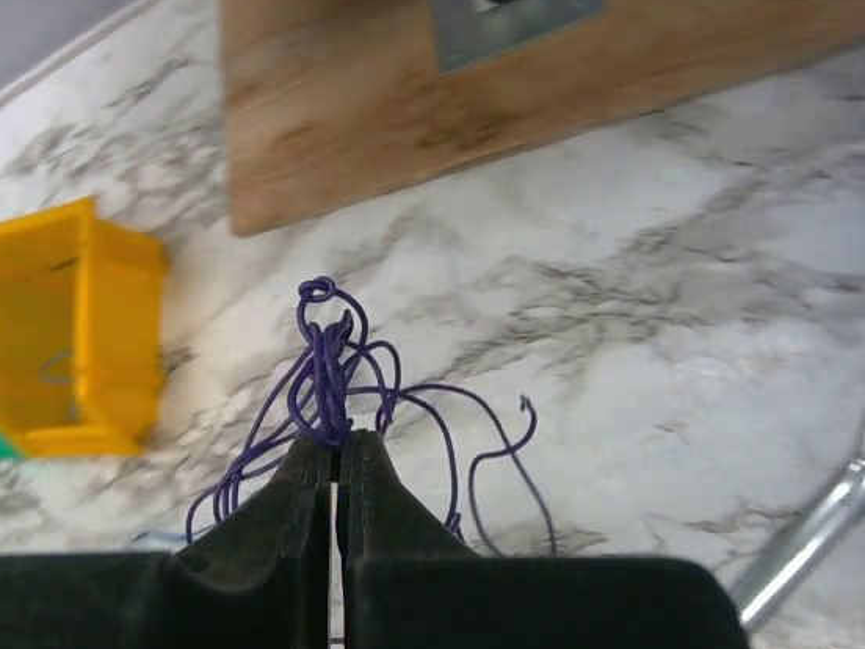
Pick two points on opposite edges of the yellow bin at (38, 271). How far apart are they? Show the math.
Real size ≈ 18.6 cm
Opposite edges: (67, 455), (70, 205)
Apparent size = √((70 − 67)² + (455 − 205)²) = 250 px
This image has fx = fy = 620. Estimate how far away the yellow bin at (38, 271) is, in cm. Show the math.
Distance = focal length × real size ÷ apparent size = 620 × 18.6 ÷ 250 = 46.1 cm
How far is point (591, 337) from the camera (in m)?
0.339
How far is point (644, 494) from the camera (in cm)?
31.8
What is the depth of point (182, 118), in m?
0.504
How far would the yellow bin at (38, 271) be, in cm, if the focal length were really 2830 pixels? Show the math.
Distance = focal length × real size ÷ apparent size = 2830 × 18.6 ÷ 250 = 210.6 cm
